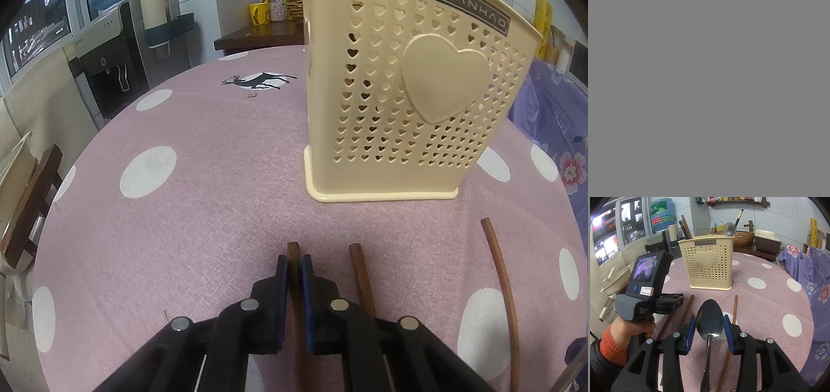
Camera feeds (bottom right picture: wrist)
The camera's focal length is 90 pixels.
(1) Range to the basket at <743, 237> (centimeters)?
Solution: 64.9
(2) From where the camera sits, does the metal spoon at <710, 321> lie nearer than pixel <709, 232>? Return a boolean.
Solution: True
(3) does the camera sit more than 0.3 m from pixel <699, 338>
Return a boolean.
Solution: False
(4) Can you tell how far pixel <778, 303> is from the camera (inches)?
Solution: 8.3
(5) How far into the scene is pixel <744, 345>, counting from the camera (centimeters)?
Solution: 6.2
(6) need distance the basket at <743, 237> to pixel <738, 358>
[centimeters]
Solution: 83.0
